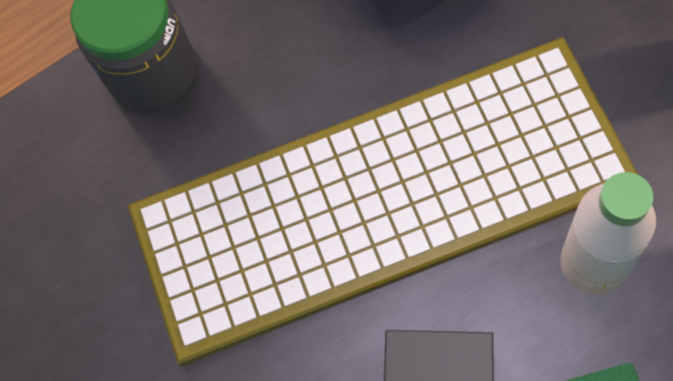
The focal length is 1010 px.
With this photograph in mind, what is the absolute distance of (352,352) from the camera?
0.715 meters

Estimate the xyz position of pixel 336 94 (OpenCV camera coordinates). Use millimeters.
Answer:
(0, -76, 790)

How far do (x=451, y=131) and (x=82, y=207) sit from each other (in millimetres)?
289

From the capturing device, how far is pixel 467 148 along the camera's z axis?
74.5 centimetres

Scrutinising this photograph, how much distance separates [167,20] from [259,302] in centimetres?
21.5

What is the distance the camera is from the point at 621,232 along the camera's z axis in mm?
612

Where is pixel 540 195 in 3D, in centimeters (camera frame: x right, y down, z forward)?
(14.7, 0.4, 72.6)

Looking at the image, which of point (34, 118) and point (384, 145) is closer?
point (384, 145)

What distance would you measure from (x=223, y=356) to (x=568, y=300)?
0.819 feet

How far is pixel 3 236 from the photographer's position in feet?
2.537

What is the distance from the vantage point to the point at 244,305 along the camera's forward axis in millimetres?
717

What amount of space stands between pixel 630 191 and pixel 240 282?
282 mm

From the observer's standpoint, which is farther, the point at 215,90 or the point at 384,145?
the point at 215,90

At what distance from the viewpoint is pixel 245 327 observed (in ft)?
2.344

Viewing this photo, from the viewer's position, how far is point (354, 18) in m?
0.814

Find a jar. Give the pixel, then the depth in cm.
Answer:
(136, 49), 71.8 cm

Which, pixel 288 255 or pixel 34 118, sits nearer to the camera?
pixel 288 255

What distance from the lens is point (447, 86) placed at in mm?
768
